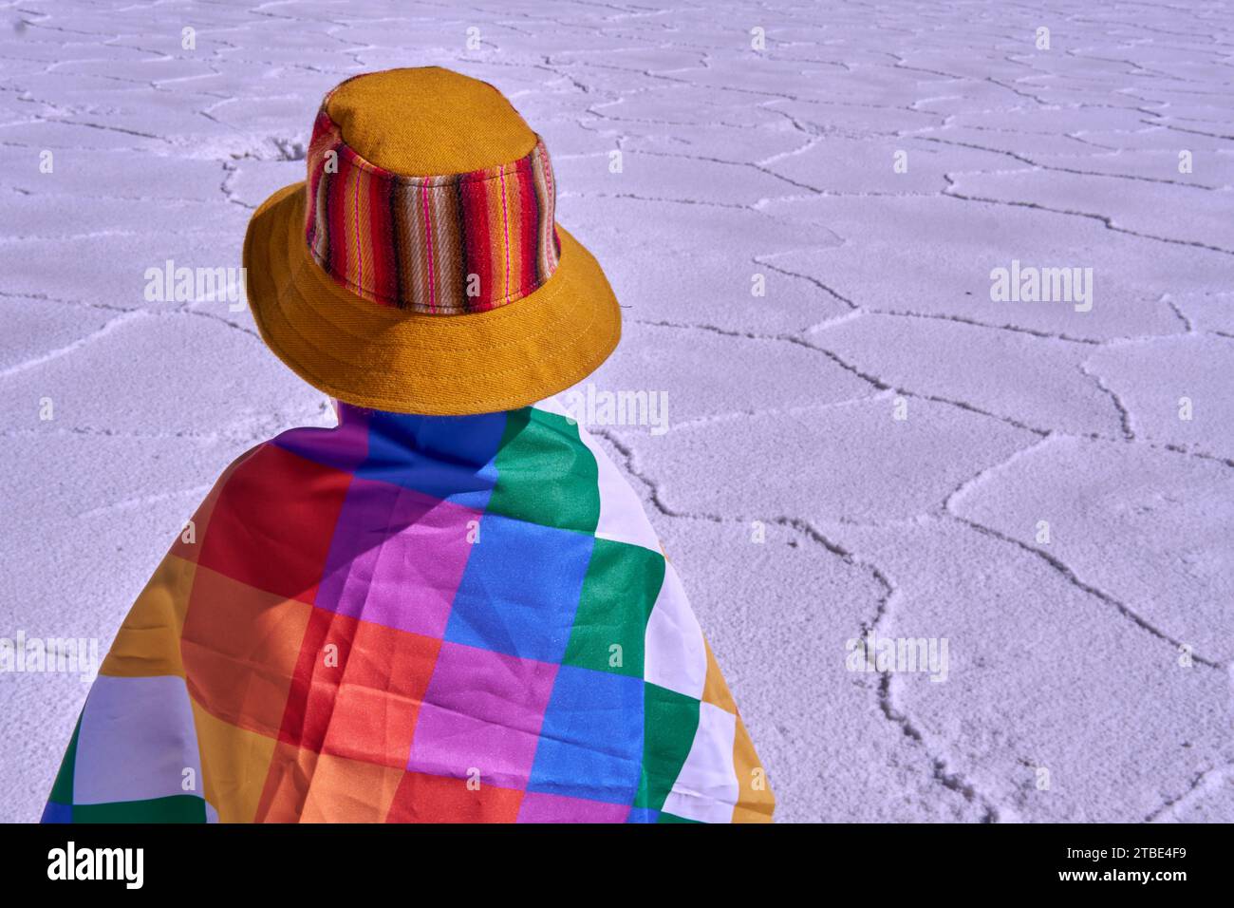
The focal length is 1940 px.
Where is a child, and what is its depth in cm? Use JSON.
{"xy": [420, 530], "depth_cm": 162.5}
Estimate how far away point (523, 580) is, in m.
1.65
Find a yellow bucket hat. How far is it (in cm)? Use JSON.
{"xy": [424, 255], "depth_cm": 154.3}
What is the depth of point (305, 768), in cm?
163.7
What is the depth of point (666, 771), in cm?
178.7
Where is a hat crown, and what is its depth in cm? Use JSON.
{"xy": [428, 193], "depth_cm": 151.8}
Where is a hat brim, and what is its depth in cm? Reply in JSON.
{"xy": [420, 342], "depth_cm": 156.6}
